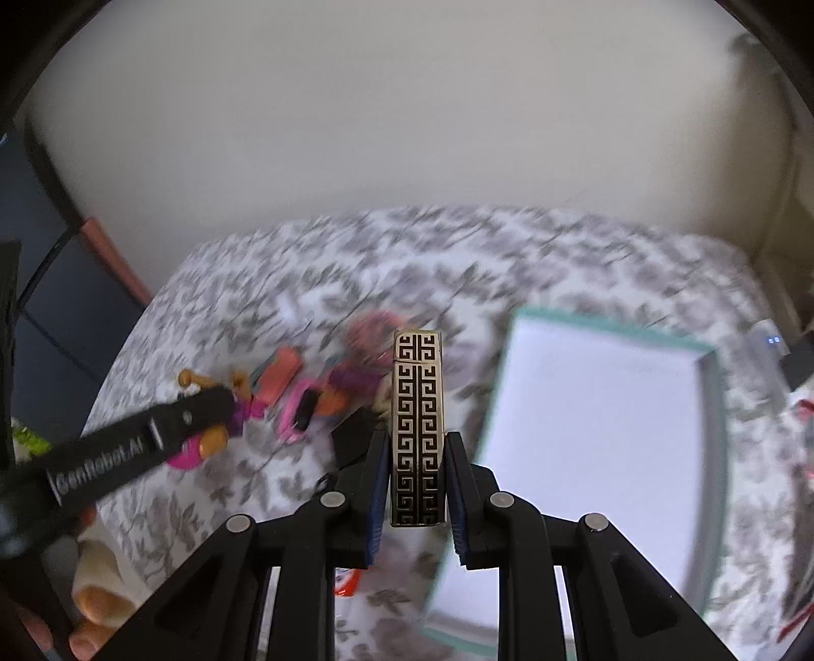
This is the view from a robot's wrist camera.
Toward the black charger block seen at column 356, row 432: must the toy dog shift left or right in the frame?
right
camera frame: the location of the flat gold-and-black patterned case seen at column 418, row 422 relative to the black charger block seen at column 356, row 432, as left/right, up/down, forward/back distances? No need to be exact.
right: 2 inches, then up: 1 inch, then back: 5 inches
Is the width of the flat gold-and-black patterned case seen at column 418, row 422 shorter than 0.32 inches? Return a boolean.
false
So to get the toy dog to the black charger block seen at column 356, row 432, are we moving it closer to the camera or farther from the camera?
farther
